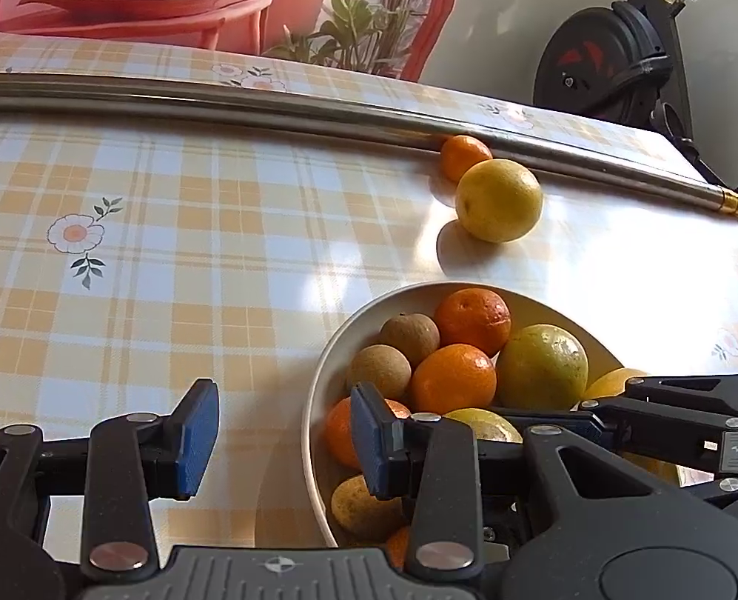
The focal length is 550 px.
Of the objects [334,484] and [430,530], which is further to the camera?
[334,484]

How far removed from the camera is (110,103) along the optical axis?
0.331 m

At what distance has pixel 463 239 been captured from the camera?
1.207 feet

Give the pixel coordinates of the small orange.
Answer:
(464,153)

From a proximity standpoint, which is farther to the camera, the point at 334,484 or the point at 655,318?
the point at 655,318

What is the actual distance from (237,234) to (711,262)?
17.87 inches

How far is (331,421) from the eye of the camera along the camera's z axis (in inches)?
8.45

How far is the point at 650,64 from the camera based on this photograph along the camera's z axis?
1096 millimetres

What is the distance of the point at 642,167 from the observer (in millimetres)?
504

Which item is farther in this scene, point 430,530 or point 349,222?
point 349,222

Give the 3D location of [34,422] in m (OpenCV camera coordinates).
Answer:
(-0.133, 0.052, 0.191)

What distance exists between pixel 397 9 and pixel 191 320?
2.935ft

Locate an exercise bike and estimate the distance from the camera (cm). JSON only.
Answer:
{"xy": [625, 57], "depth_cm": 118.4}

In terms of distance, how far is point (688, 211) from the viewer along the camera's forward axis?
0.539 meters

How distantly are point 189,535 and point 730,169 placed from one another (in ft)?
4.859

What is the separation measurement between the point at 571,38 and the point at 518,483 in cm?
157.9

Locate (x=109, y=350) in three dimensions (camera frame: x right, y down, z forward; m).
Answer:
(-0.115, 0.024, 0.228)

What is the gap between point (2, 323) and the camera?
0.214 m

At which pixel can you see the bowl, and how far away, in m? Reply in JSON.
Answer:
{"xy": [329, 353], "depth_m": 0.231}

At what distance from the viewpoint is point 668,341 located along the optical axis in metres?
0.367

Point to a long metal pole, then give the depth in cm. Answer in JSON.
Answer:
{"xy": [144, 105], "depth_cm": 33.9}
